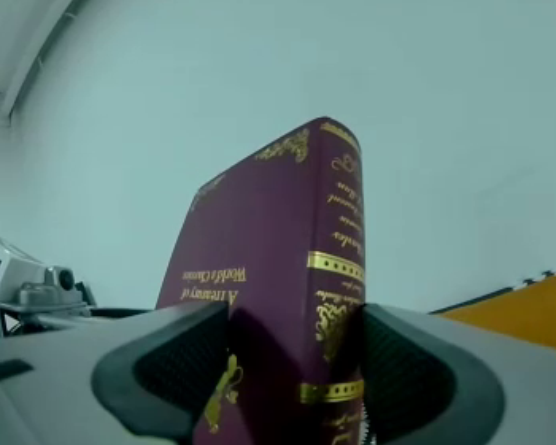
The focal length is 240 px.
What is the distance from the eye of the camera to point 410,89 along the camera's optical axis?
0.51 m

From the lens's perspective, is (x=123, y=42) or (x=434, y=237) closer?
(x=434, y=237)

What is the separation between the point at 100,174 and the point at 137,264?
0.49 meters

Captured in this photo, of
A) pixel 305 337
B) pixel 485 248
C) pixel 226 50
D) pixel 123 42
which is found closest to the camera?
pixel 305 337

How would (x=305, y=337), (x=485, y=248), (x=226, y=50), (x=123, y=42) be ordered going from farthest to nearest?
(x=123, y=42), (x=226, y=50), (x=485, y=248), (x=305, y=337)

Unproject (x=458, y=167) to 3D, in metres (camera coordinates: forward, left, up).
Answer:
(0.510, -0.467, 0.131)

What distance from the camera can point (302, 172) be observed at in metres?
0.12

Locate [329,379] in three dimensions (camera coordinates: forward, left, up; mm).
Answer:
(89, -20, -64)

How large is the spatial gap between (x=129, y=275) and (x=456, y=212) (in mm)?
1388

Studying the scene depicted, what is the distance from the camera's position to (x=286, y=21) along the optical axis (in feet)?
1.90

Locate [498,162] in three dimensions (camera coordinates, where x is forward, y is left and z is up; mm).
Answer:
(464, -571, 139)

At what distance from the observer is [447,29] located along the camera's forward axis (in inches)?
16.68

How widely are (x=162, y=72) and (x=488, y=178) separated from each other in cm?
115.8

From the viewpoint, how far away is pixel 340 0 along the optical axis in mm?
506

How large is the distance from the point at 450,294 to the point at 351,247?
693 millimetres

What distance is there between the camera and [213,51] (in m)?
0.69

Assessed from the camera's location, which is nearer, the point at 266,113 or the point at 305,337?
the point at 305,337

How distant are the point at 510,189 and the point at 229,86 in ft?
2.92

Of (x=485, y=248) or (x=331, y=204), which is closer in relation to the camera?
(x=331, y=204)

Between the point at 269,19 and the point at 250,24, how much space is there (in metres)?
0.07

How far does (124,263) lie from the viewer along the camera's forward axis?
1.12 metres

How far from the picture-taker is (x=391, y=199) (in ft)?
1.96

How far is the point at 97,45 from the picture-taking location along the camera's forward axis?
922mm
